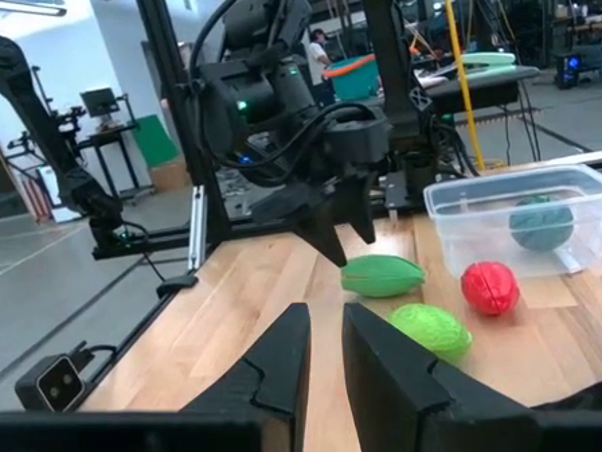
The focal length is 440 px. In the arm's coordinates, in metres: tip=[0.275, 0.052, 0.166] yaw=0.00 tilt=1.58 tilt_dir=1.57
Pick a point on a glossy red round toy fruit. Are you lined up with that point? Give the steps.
Glossy red round toy fruit: at (488, 281)
Where the gripper would land if it went straight down: below the image
Gap right in the image ≈ 0.141 m
Gap up in the image ≈ 0.263 m
Image right, in the arm's axes = (cos(yaw), sin(yaw)) = (cos(0.00), sin(0.00)) = (1.000, 0.000)
Image up, in the arm's axes = (-sin(yaw), cos(yaw)) = (0.000, 1.000)
Move = gap right × image right + gap up × image up = 0.141 × (1.000, 0.000) + 0.263 × (0.000, 1.000) = (0.141, 0.263) m
New position = tip + move = (0.275, 0.052) + (0.141, 0.263) = (0.416, 0.315) m
Distance to move = √(0.141² + 0.263²) = 0.298 m
Lined up (within 0.02 m)? 0.298 ≥ 0.02, so no
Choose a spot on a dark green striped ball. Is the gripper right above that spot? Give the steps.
Dark green striped ball: at (536, 234)
Where the gripper would land if it went straight down: below the image
Gap right in the image ≈ 0.206 m
Gap up in the image ≈ 0.304 m
Image right, in the arm's axes = (cos(yaw), sin(yaw)) = (cos(0.00), sin(0.00)) = (1.000, 0.000)
Image up, in the arm's axes = (-sin(yaw), cos(yaw)) = (0.000, 1.000)
Move = gap right × image right + gap up × image up = 0.206 × (1.000, 0.000) + 0.304 × (0.000, 1.000) = (0.206, 0.304) m
New position = tip + move = (0.275, 0.052) + (0.206, 0.304) = (0.481, 0.356) m
Distance to move = √(0.206² + 0.304²) = 0.367 m
Lined up (within 0.02 m)? 0.367 ≥ 0.02, so no
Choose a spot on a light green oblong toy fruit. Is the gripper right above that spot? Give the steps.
Light green oblong toy fruit: at (378, 276)
Where the gripper would land if it went straight down: below the image
Gap right in the image ≈ 0.051 m
Gap up in the image ≈ 0.322 m
Image right, in the arm's axes = (cos(yaw), sin(yaw)) = (cos(0.00), sin(0.00)) = (1.000, 0.000)
Image up, in the arm's axes = (-sin(yaw), cos(yaw)) = (0.000, 1.000)
Move = gap right × image right + gap up × image up = 0.051 × (1.000, 0.000) + 0.322 × (0.000, 1.000) = (0.051, 0.322) m
New position = tip + move = (0.275, 0.052) + (0.051, 0.322) = (0.326, 0.374) m
Distance to move = √(0.051² + 0.322²) = 0.326 m
Lined up (within 0.02 m)? 0.326 ≥ 0.02, so no
